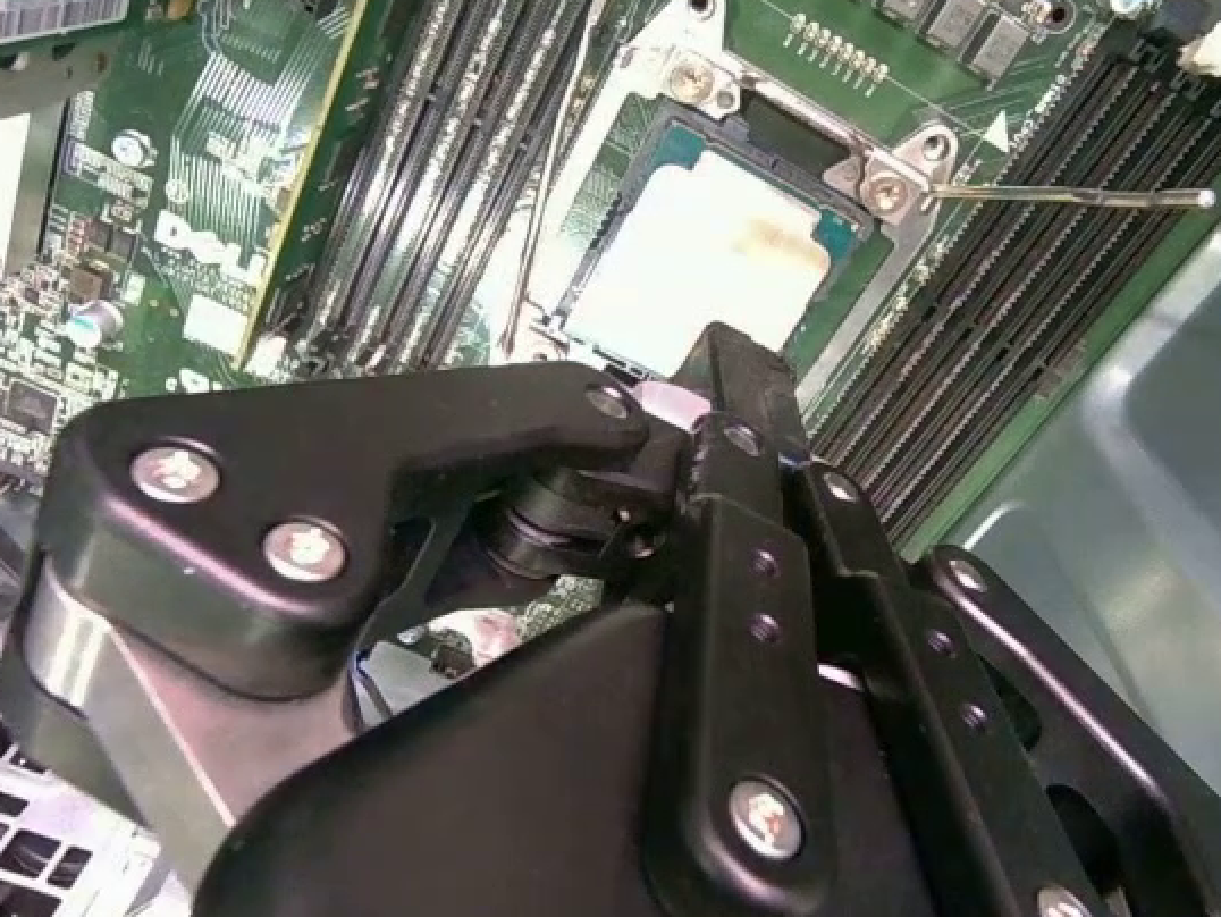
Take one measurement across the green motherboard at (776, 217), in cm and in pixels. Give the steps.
Actual size ≈ 26.2 cm
Edges: (44, 217), (1219, 217)
Size in pixels = 1219 - 44 = 1175 px
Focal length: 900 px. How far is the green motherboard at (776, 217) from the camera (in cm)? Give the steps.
Distance from the camera = focal length * actual size / size in pixels = 900 * 26.2 / 1175 = 20.1 cm
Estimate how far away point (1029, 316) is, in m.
0.203
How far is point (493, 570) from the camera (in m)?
0.108
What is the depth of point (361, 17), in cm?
15.0
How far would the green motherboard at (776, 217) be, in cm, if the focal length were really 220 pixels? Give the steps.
Distance from the camera = focal length * actual size / size in pixels = 220 * 26.2 / 1175 = 4.9 cm
